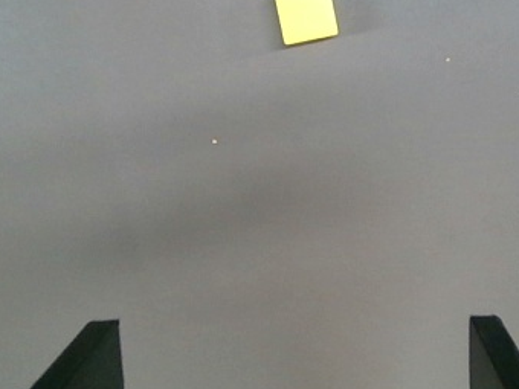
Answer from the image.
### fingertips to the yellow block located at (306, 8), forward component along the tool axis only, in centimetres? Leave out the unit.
38.1

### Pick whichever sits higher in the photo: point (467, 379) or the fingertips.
the fingertips

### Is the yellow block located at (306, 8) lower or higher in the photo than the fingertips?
higher

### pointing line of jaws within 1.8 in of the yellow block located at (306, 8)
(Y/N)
N

